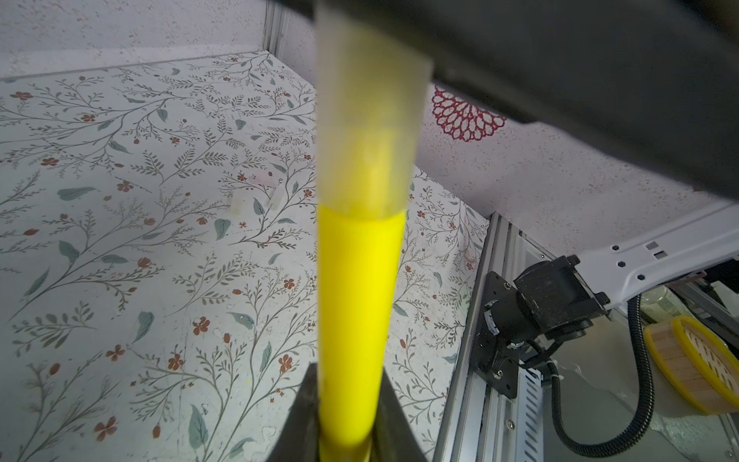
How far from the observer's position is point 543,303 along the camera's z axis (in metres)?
0.33

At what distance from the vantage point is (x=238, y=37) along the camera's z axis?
0.65 metres

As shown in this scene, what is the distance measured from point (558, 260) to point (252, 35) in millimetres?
809

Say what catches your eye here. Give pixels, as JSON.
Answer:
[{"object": "translucent pen cap", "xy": [368, 132]}, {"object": "yellow pen", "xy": [355, 303]}]

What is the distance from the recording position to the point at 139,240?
0.30m

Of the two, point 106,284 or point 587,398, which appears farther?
point 587,398

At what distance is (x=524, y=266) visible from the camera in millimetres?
552

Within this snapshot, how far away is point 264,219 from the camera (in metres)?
0.38

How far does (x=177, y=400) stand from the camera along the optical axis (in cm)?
23.2

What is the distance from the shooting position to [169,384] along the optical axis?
0.776 ft

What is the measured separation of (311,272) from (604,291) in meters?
0.35

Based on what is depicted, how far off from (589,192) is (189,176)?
0.74 meters

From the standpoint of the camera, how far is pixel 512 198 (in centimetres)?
60.6

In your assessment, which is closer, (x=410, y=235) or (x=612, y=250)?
(x=612, y=250)

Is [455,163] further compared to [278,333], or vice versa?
[455,163]

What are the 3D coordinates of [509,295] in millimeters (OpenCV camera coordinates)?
(247, 96, 394)

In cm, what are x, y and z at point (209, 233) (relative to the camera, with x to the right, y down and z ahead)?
(-17.8, 0.6, 33.5)
